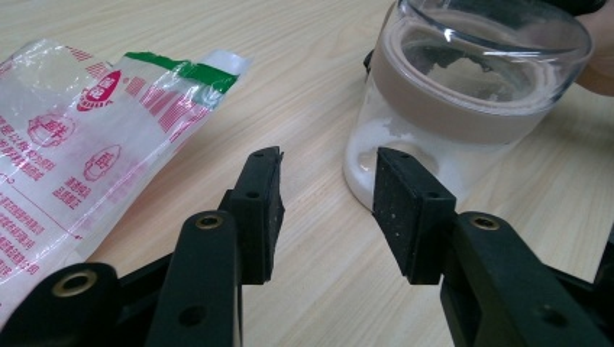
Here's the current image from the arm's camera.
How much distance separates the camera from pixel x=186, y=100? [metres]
Around 0.151m.
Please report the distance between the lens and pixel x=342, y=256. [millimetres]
Around 176mm.
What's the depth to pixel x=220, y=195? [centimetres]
Around 19.0cm.
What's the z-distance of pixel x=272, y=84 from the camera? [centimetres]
Around 25.7cm.
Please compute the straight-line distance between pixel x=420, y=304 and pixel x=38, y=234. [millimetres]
Around 177mm.
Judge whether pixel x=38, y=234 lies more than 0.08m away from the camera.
Yes.
